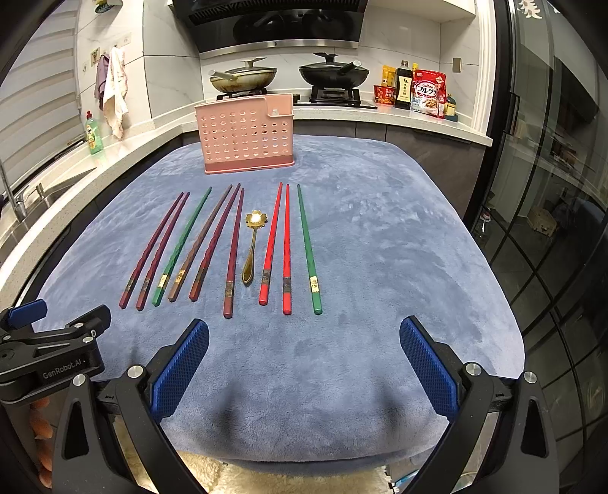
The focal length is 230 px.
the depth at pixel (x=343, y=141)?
In camera coordinates, pixel (x=343, y=141) has a depth of 585 mm.
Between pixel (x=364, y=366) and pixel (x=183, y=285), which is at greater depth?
Of pixel (x=364, y=366) and pixel (x=183, y=285), the one with the larger depth is pixel (x=183, y=285).
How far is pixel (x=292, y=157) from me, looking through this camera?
Along the camera's viewing axis, pixel (x=292, y=157) is 443 mm out.
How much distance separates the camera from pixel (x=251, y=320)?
From where the picture was taken, pixel (x=251, y=320) is about 198 mm away.
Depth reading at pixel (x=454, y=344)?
Pixel (x=454, y=344) sits 175 mm from the camera.
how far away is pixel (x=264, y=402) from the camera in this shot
Pixel (x=264, y=402) is at a depth of 145 mm.
